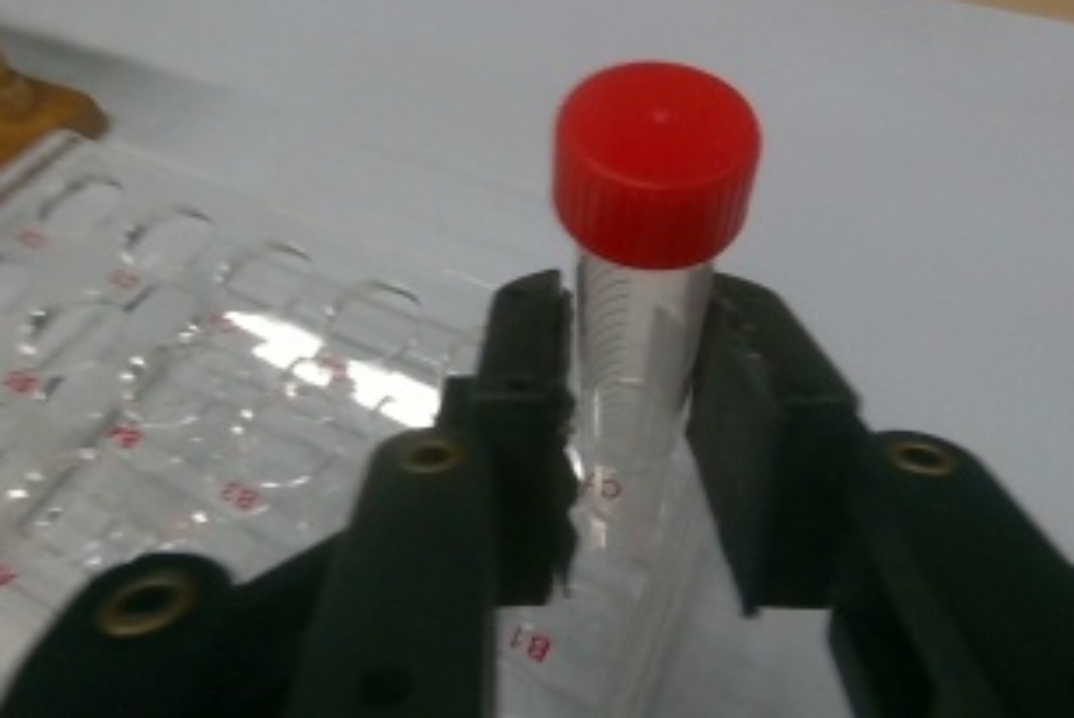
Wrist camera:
1. the red cap at (655,124) how wide
~0.016 meters
